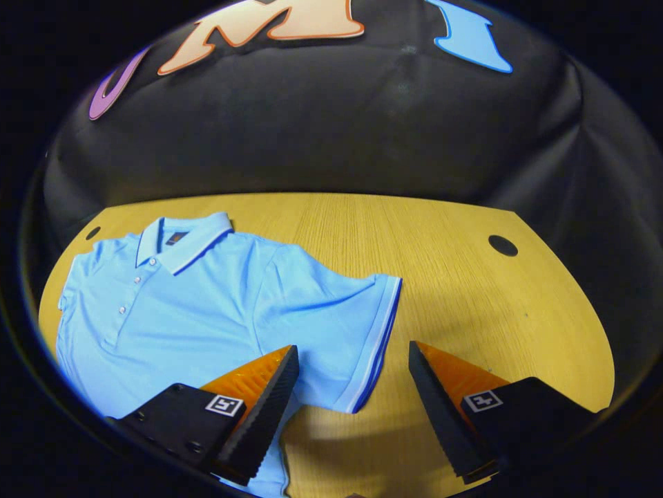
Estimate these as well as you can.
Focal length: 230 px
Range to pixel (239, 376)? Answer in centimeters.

9 cm, roughly.

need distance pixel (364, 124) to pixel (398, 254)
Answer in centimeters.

~23 cm

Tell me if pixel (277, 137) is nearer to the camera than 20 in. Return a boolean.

true

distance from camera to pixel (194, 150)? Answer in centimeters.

Its depth is about 30 cm.

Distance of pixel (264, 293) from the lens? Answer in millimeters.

The depth is 199 mm.

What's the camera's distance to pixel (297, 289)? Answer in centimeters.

20 cm or so.

